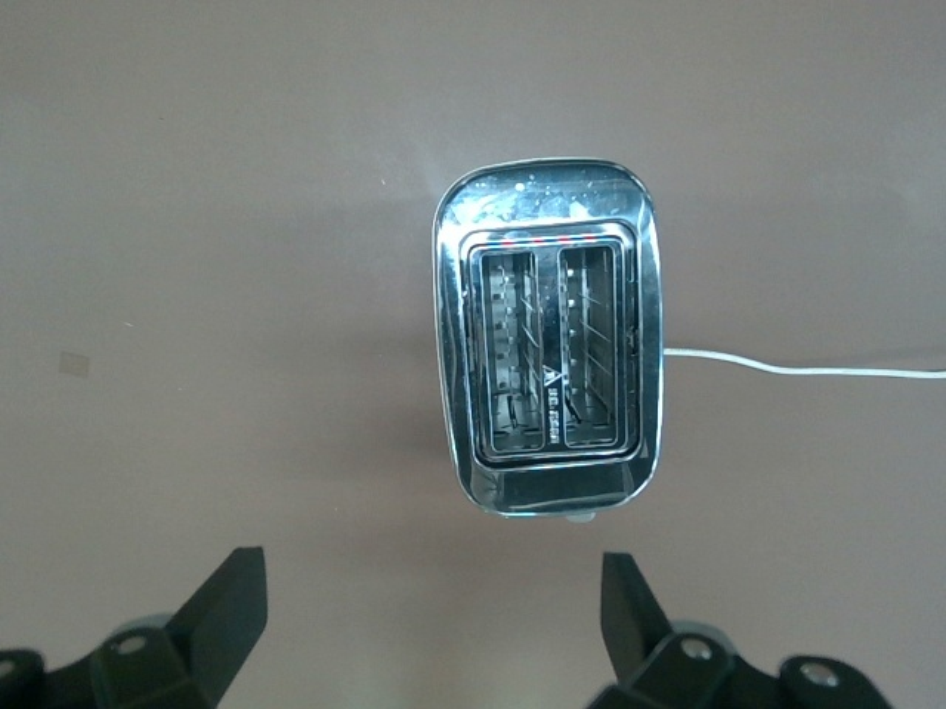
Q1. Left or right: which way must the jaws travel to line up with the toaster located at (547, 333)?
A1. right

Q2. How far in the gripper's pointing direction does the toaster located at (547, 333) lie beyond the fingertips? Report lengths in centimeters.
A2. I'd say 23.8 cm.

